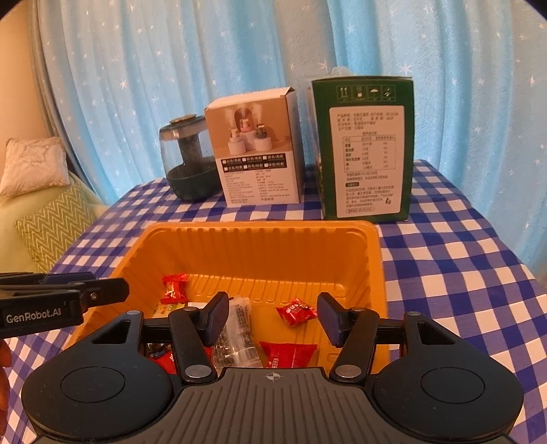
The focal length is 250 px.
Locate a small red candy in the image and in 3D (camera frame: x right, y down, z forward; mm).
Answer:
(296, 311), at (22, 70, 230)

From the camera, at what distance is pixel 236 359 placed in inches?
7.71

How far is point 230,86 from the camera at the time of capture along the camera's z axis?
2.024ft

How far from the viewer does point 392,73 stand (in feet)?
1.414

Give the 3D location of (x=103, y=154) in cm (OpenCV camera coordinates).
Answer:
(-81.7, -39.4, 99.0)

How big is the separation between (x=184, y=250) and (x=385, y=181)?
0.890 feet

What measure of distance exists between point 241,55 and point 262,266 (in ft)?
1.965

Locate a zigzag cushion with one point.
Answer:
[51, 229]

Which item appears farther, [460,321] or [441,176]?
[441,176]

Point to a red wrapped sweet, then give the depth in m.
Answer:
[173,287], 0.280 m

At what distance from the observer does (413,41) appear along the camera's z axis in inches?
14.25

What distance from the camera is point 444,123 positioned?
49.5 centimetres

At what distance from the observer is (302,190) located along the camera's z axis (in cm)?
44.3

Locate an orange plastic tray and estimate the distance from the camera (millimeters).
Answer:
[260,236], 265 millimeters

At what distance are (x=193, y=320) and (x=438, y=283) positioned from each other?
26.4 cm

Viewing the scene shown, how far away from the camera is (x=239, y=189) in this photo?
17.15 inches

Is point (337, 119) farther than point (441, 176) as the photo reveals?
No

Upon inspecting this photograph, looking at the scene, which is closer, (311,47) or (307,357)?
(307,357)

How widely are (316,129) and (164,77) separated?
66.8 cm

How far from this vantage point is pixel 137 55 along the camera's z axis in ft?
2.026

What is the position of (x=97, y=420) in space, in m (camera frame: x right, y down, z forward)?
(-0.036, 0.038, 0.033)

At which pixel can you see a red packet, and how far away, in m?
(291, 354), 0.191 m
